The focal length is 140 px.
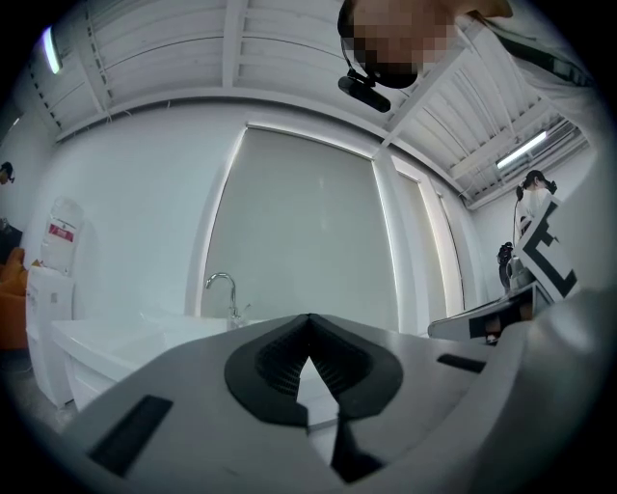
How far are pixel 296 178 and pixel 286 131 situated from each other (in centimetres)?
68.2

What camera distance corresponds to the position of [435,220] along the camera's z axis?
1629 mm

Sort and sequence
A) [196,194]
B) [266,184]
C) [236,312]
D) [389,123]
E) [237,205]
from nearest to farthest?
[236,312] < [196,194] < [237,205] < [266,184] < [389,123]

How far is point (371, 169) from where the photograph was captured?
1554 mm

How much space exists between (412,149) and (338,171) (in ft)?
4.166

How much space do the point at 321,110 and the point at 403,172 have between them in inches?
56.15

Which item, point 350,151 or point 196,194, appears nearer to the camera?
point 196,194

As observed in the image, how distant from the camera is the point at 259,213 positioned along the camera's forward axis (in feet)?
3.214

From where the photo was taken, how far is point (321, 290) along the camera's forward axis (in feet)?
3.093

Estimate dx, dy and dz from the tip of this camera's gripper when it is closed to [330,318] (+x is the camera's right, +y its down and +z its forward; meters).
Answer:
(0.009, 0.000, -0.012)

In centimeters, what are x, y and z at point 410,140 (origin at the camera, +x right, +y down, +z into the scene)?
(146.2, -148.7, 153.8)

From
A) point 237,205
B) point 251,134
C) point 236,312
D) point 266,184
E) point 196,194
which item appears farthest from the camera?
point 251,134

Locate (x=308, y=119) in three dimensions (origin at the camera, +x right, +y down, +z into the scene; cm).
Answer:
(1.2, -134.2, 126.3)

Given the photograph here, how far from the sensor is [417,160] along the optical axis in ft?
5.772

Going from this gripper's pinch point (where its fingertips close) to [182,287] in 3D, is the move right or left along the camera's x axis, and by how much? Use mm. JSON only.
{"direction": "left", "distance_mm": 613}

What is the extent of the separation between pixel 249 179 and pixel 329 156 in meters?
0.876

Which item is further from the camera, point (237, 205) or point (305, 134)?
point (305, 134)

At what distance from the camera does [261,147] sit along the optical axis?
1173 mm

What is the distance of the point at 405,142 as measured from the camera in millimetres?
1542

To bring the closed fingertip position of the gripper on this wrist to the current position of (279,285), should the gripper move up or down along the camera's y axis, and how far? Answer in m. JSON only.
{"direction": "down", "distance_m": 0.194}

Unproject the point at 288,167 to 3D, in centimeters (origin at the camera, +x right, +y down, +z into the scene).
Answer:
(-15.9, -68.2, 118.1)

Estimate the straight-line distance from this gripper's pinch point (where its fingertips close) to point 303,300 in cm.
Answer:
83.4

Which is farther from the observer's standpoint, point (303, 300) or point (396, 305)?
point (396, 305)

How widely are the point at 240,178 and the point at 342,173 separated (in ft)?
3.162

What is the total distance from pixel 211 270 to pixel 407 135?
8.725ft

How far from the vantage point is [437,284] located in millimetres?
1349

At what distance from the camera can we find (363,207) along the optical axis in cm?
129.5
